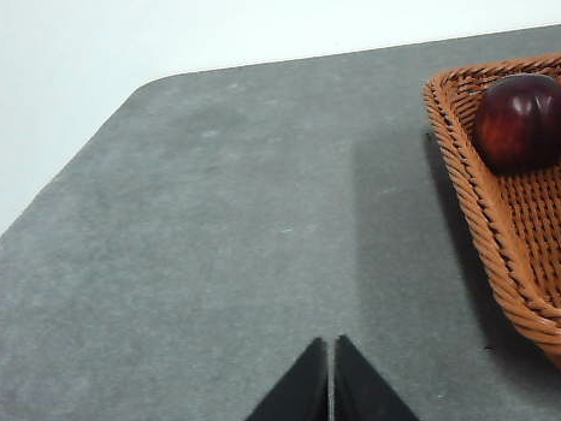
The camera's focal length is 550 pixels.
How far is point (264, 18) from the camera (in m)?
0.676
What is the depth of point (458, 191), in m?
0.281
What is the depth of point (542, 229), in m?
0.324
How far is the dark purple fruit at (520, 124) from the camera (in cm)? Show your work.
Real span ≈ 6.3 cm
Edges: (517, 75), (524, 171)
Span in pixels = sqrt((524 - 517)^2 + (171 - 75)^2) = 96 px
Distance = focal length * real span / span in pixels = 550 * 6.3 / 96 = 36.1 cm
